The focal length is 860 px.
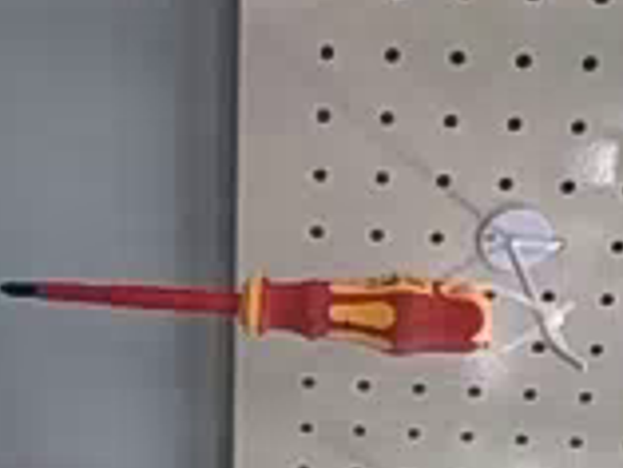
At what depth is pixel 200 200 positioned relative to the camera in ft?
1.467

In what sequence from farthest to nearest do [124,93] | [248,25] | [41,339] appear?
[41,339] → [124,93] → [248,25]

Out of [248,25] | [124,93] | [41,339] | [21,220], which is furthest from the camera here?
[41,339]

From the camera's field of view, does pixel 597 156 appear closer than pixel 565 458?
Yes

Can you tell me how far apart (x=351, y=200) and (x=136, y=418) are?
19.7 centimetres

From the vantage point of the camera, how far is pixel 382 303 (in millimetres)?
357

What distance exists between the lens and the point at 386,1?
37.8 centimetres

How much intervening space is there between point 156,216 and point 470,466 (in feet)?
0.719

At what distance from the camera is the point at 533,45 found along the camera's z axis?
1.264 ft

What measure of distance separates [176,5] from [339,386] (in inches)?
8.34

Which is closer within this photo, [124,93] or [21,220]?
[124,93]

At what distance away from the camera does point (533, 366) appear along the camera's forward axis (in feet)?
1.482

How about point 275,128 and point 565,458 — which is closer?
point 275,128

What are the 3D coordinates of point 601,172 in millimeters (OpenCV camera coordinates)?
(133, -29, 409)

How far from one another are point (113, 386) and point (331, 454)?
0.434 ft

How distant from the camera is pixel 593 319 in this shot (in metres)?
0.441

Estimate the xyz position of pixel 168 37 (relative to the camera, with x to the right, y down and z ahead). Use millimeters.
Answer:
(-70, -95, 413)

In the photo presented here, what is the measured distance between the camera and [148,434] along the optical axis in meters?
0.510

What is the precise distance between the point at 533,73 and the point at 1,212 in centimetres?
27.8

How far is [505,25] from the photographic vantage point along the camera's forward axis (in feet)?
1.251

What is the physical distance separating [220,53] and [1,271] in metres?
0.175

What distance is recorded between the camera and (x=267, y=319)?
355 mm

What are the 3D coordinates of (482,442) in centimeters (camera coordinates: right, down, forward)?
(9.1, 11.3, 47.2)
